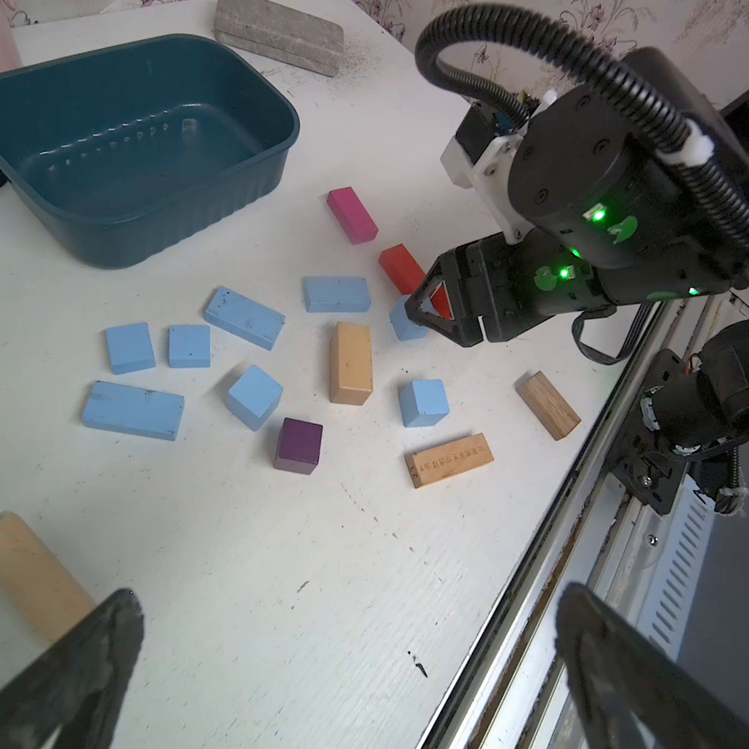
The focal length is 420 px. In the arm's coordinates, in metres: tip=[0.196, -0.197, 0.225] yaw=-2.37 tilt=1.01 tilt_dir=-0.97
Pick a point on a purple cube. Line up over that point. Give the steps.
Purple cube: at (299, 445)
Spot straight below the gripper: (267, 620)
Error right in the picture ≈ 0.010 m
Error up in the picture ≈ 0.103 m
Picture right, in the arm's axes = (cos(yaw), sin(yaw)) = (cos(-2.37), sin(-2.37)) = (-0.717, -0.697)
Picture up, in the arm's axes = (-sin(yaw), cos(yaw)) = (0.697, -0.717)
Move = error right · picture right + error up · picture up = 0.010 · (-0.717, -0.697) + 0.103 · (0.697, -0.717) = (0.065, -0.081) m
Target = tip + move = (0.196, -0.197) + (0.065, -0.081) = (0.261, -0.278) m
Distance to move = √(0.065² + (-0.081)²) = 0.104 m
Lined up to begin with (within 0.02 m)? 0.104 ≥ 0.02, so no
